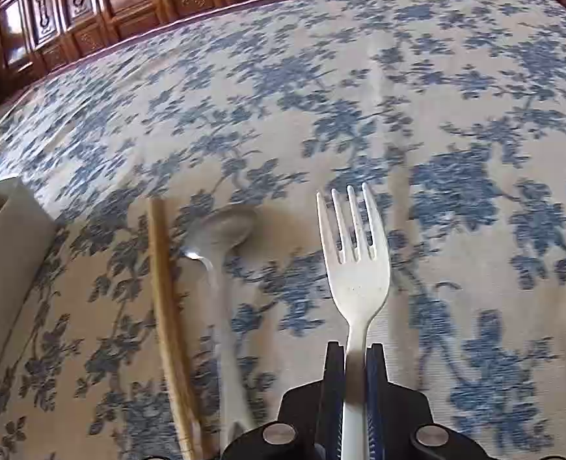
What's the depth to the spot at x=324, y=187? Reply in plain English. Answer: Depth: 22.5cm.
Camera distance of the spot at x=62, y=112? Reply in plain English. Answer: 50.7cm.
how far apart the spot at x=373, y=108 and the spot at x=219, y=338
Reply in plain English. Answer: Approximately 18.7cm.
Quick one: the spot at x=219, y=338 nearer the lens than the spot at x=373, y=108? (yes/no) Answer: Yes
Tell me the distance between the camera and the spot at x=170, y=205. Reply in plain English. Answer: Its depth is about 25.6cm.
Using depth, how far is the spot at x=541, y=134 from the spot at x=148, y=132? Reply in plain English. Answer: That's roughly 31.4cm.
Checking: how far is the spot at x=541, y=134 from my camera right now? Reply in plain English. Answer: Close to 20.9cm.
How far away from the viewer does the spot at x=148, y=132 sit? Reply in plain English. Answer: Somewhere near 34.3cm.
